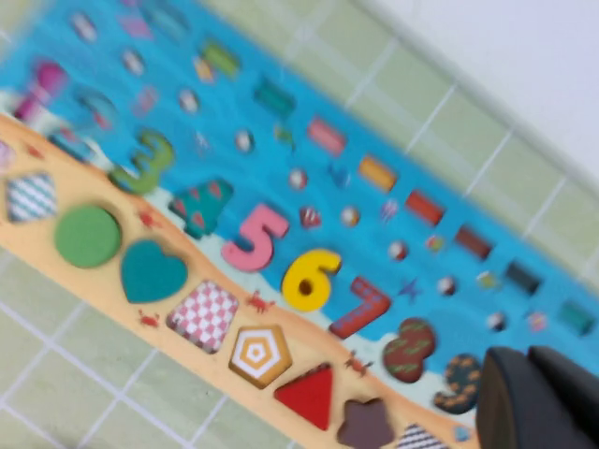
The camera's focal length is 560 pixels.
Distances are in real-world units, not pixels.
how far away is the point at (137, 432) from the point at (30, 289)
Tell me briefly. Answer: roughly 0.104 m
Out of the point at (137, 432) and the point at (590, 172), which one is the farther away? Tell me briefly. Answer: The point at (590, 172), by depth.
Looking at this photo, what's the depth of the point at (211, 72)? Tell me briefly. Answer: Close to 0.372 m.
